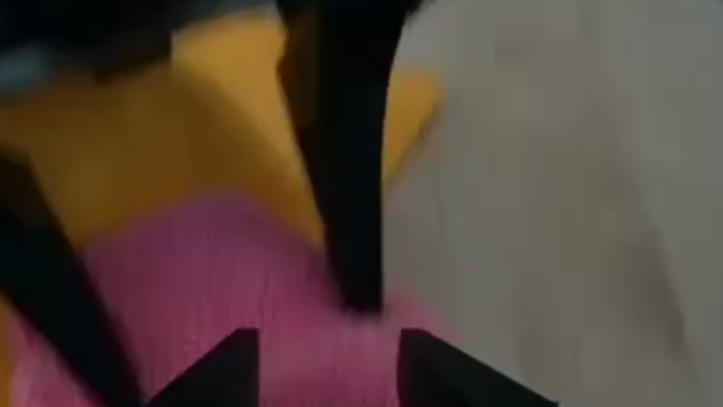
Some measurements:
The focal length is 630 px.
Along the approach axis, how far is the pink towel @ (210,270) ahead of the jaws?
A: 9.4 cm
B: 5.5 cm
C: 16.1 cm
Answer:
B
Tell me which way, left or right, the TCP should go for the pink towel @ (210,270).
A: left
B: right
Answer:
A
